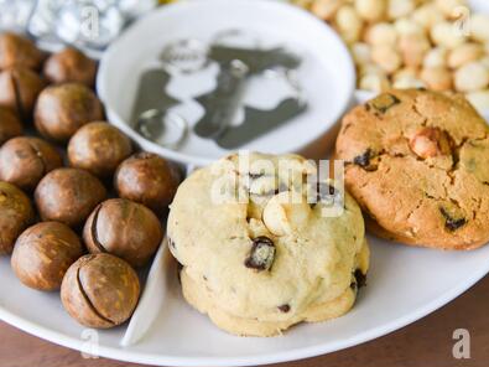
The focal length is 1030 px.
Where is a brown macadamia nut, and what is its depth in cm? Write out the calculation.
Pixel: (100, 290)
Endpoints: (61, 291), (139, 289)
Apparent size = sqrt((139 - 61)^2 + (291 - 289)^2) = 78 px
Physical size: about 2.3 cm
Depth = focal length * physical size / apparent size = 1030 * 2.3 / 78 = 30.4 cm
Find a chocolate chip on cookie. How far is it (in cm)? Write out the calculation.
Pixel: (261, 254)
Endpoints: (255, 269), (268, 237)
Apparent size = sqrt((268 - 255)^2 + (269 - 237)^2) = 35 px
Physical size: about 1.0 cm
Depth = focal length * physical size / apparent size = 1030 * 1.0 / 35 = 29.4 cm
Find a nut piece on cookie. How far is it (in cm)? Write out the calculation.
Pixel: (286, 213)
Endpoints: (265, 223), (306, 202)
Apparent size = sqrt((306 - 265)^2 + (223 - 202)^2) = 46 px
Physical size: about 1.4 cm
Depth = focal length * physical size / apparent size = 1030 * 1.4 / 46 = 31.3 cm
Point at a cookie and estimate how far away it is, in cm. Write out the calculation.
Pixel: (266, 244)
Endpoints: (170, 212), (365, 274)
Apparent size = sqrt((365 - 170)^2 + (274 - 212)^2) = 205 px
Physical size: about 6.2 cm
Depth = focal length * physical size / apparent size = 1030 * 6.2 / 205 = 31.2 cm
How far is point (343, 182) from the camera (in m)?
0.335
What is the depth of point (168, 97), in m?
0.396
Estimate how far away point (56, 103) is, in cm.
35.5
